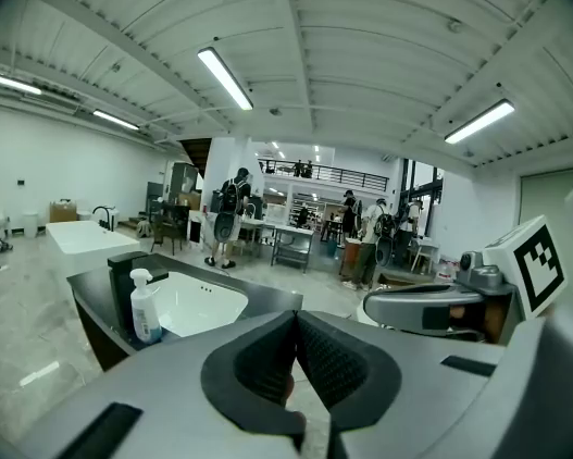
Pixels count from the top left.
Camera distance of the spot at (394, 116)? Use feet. 7.0
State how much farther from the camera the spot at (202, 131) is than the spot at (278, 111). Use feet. 4.5
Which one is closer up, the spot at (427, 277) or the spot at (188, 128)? spot at (427, 277)
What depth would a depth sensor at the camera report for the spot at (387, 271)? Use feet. 10.5
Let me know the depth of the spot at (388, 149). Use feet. 9.7
